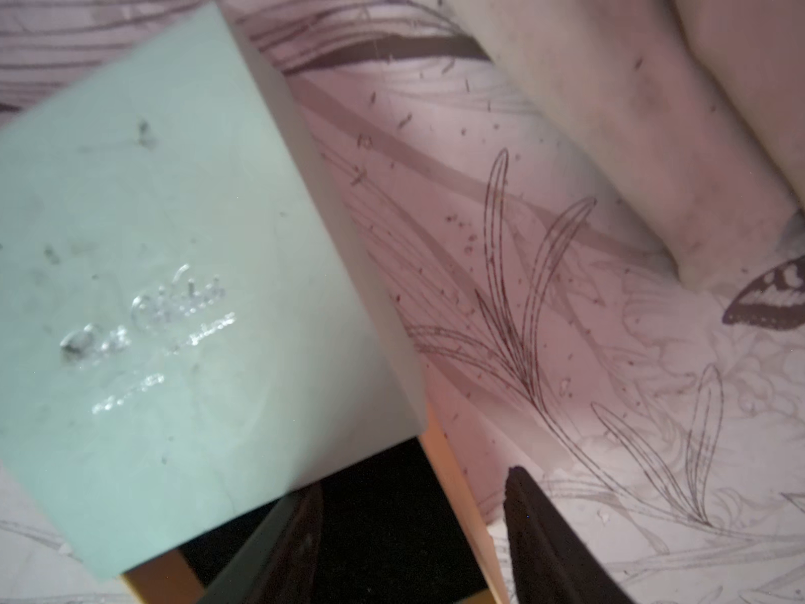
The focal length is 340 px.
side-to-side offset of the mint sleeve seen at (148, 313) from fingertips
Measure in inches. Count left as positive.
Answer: 2.2
